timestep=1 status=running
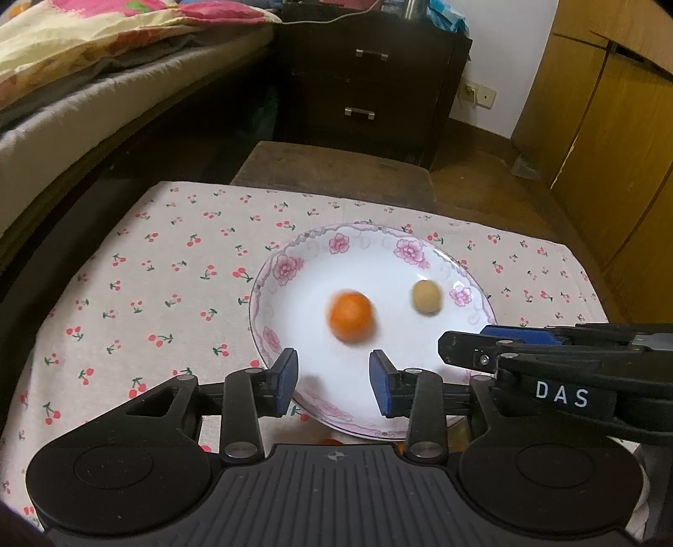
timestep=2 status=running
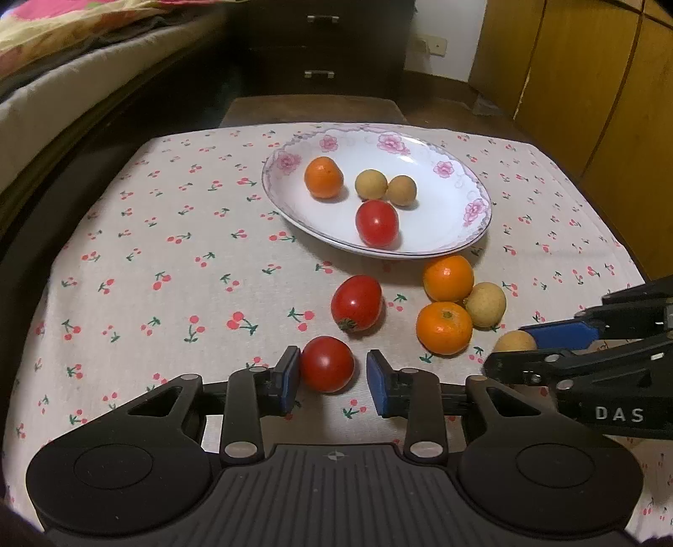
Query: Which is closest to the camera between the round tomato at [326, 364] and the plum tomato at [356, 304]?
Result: The round tomato
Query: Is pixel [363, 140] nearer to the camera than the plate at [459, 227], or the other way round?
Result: The plate at [459, 227]
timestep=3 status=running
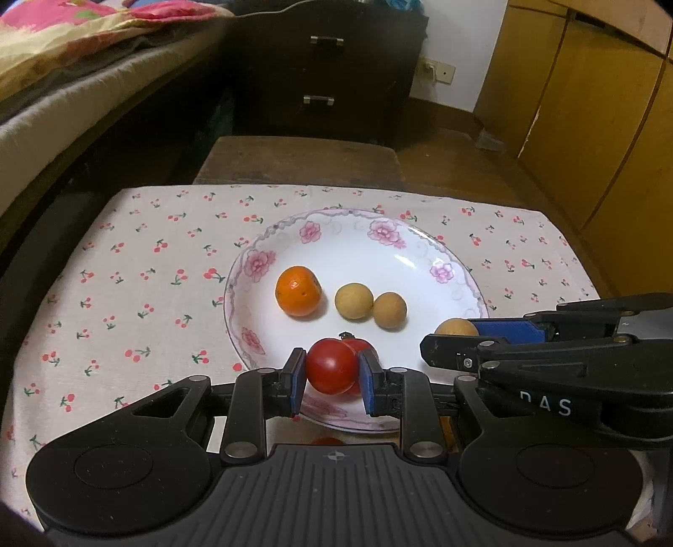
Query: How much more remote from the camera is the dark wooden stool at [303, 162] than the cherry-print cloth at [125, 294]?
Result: ~18.7 centimetres
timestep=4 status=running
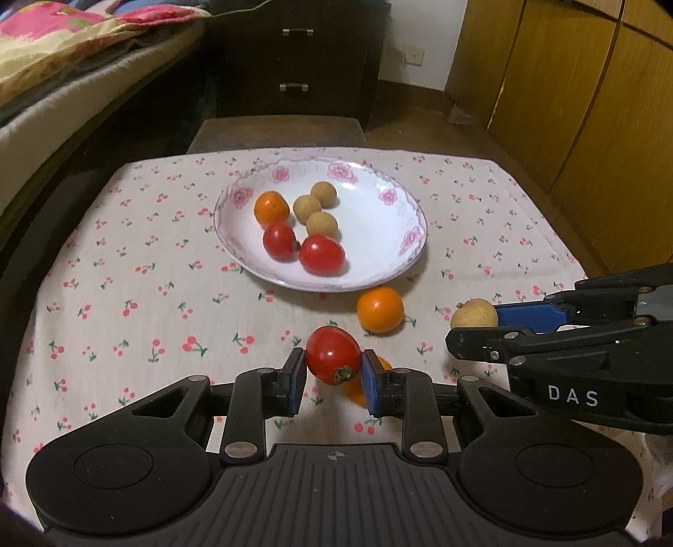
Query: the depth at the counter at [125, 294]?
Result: ~22.1 centimetres
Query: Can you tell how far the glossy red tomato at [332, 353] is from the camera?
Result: ~14.6 centimetres
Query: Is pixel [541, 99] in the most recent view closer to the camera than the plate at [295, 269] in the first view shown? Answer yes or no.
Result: No
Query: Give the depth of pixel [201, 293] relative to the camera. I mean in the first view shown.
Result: ~24.2 centimetres
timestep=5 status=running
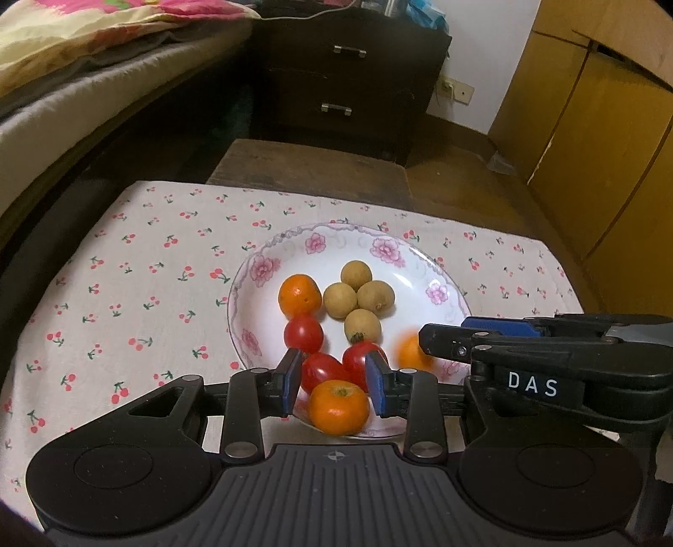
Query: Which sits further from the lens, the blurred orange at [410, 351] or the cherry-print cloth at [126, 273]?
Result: The cherry-print cloth
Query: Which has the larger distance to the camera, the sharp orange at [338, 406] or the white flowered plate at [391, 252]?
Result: The white flowered plate
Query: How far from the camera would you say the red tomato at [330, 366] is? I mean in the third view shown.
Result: ~14.3 centimetres
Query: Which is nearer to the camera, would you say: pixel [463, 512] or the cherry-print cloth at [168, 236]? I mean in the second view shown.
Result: Pixel [463, 512]
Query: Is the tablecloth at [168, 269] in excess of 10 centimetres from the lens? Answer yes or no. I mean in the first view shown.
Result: Yes
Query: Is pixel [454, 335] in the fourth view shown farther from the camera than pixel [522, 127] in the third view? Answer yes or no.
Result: No
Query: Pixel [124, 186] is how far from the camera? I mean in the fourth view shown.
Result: ~31.9 centimetres
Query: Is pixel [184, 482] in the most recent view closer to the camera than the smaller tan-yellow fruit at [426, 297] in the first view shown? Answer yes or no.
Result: Yes
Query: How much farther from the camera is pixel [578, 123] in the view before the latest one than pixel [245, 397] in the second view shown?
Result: 50.3 centimetres
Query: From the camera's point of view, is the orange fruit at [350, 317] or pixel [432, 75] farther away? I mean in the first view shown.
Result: Pixel [432, 75]
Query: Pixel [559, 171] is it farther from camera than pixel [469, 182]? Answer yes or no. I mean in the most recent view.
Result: No
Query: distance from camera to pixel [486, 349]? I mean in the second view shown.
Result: ~18.6 centimetres
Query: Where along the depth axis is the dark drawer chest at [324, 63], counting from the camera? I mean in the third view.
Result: ~75.6 centimetres
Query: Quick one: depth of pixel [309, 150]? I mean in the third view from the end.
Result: ~42.7 centimetres
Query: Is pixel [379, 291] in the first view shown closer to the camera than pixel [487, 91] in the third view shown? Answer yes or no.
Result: Yes
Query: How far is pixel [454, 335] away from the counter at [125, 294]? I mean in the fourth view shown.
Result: ~24.9 centimetres
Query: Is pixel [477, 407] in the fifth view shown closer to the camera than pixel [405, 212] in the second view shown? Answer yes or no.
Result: Yes
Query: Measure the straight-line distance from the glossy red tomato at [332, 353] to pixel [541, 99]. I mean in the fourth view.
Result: ~104.6 centimetres
